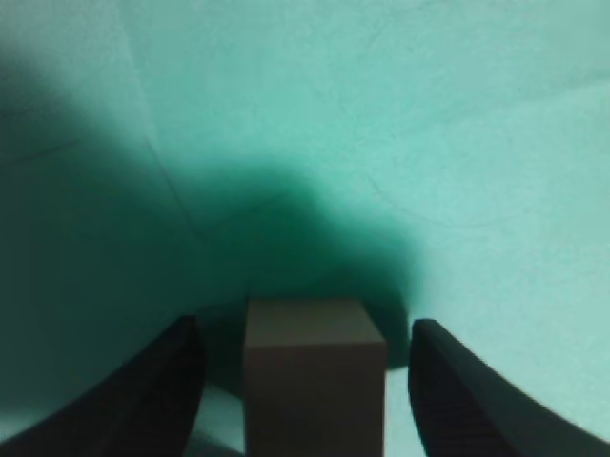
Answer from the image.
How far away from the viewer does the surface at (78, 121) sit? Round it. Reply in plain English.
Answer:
The photo places the surface at (78, 121) at a depth of 0.12 m.
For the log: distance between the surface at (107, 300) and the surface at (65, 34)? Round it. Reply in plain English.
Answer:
The estimated distance from the surface at (65, 34) to the surface at (107, 300) is 0.07 m.
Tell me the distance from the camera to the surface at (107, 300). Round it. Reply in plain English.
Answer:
The range from the camera to the surface at (107, 300) is 0.12 m.
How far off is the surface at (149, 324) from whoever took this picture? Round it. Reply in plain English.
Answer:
From where the picture was taken, the surface at (149, 324) is about 0.12 m away.
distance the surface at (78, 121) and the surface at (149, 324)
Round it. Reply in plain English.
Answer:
As the crow flies, the surface at (78, 121) to the surface at (149, 324) is 0.05 m.
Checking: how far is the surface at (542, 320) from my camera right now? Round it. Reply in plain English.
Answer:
The camera is separated from the surface at (542, 320) by 0.13 m.
